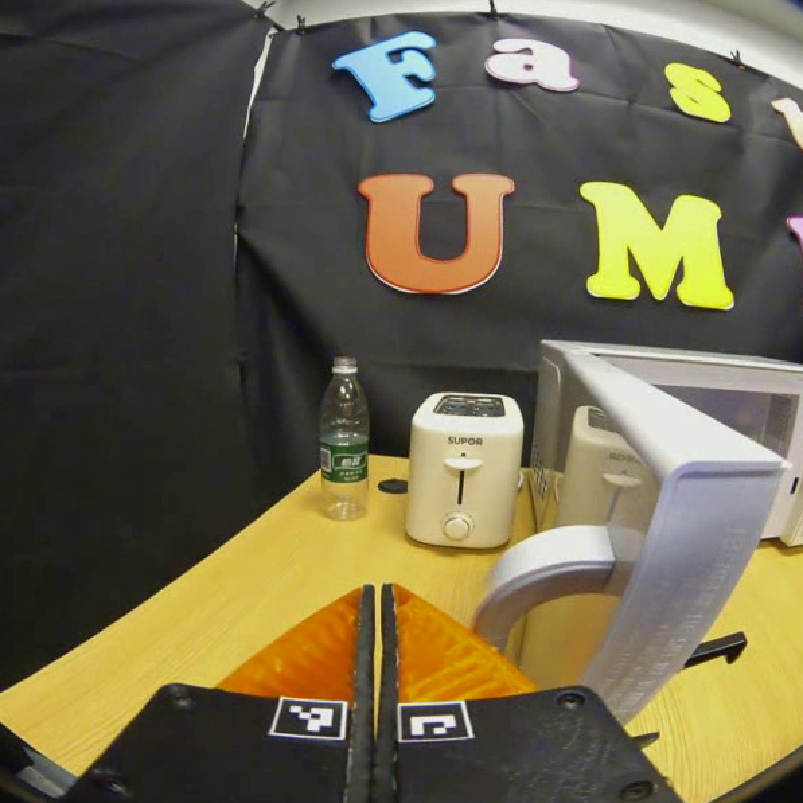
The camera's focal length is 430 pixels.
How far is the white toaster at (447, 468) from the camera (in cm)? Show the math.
Physical size ~ 11.0 cm
Edges: (409, 466), (518, 474)
Size in the image = sqrt((518 - 409)**2 + (474 - 466)**2) = 109 px
Distance from the camera = focal length * physical size / size in the image = 430 * 11.0 / 109 = 43.4 cm
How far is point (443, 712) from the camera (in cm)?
6.4
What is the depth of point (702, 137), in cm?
61.5
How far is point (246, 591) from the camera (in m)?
0.33
